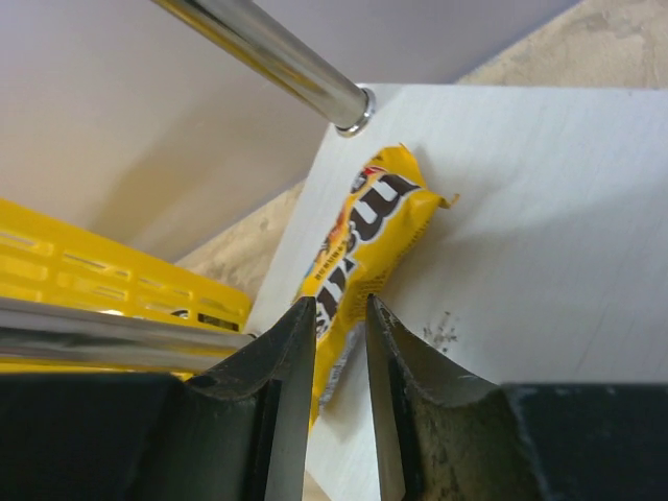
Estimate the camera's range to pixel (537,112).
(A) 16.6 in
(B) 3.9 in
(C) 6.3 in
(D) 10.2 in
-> C
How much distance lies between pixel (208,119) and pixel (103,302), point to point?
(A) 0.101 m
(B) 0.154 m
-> B
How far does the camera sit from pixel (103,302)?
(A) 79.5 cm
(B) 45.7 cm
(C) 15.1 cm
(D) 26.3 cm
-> D
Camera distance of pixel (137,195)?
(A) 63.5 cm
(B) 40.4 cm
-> B
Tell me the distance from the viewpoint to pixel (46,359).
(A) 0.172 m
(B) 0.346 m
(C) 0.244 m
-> A
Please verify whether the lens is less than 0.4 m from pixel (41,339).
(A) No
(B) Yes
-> B
